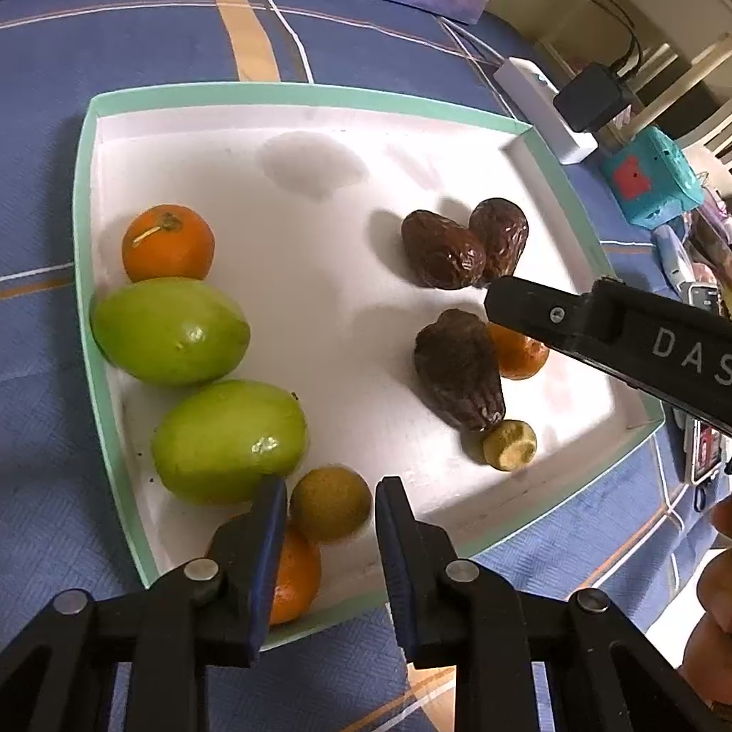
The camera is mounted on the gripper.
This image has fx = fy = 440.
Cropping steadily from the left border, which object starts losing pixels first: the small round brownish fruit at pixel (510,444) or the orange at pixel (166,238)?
The orange.
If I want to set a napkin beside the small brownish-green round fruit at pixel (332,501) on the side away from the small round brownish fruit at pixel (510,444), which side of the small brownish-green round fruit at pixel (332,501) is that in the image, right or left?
Left.
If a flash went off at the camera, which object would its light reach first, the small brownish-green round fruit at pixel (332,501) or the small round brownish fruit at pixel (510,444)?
The small brownish-green round fruit.
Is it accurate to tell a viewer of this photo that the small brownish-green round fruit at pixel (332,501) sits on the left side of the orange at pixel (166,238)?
No.
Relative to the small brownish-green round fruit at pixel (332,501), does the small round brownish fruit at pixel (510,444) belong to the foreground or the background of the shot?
The background.
